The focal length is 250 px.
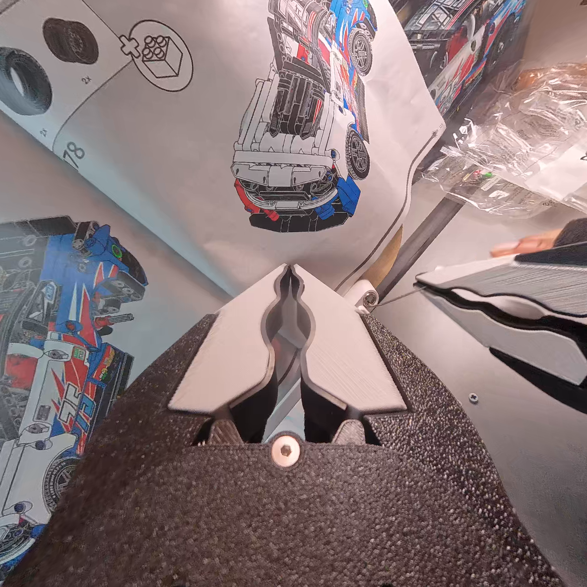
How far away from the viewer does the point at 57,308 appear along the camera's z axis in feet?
0.365

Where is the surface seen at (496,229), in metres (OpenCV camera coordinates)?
(0.261, -0.082, 0.317)

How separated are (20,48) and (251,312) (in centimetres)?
11.9

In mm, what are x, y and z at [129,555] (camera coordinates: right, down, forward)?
(-26, 41, 39)

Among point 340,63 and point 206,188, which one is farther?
point 340,63

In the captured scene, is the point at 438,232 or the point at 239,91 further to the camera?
the point at 438,232

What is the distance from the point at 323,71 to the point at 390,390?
6.51 inches

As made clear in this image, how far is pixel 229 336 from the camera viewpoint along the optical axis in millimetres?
86

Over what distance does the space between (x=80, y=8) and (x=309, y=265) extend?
0.444 feet

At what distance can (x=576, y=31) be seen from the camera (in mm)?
369

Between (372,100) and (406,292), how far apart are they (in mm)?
231

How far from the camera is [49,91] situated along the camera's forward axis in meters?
0.089

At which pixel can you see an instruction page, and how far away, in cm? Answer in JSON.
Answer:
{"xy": [197, 178], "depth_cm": 11.4}

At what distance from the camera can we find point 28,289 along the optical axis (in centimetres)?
10.6

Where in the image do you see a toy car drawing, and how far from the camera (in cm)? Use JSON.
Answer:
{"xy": [286, 133], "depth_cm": 12.8}

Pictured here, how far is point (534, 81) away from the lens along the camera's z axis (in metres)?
0.359

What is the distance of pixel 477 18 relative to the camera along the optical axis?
0.928 ft

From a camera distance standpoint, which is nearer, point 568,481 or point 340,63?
point 340,63

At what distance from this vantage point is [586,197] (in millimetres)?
253
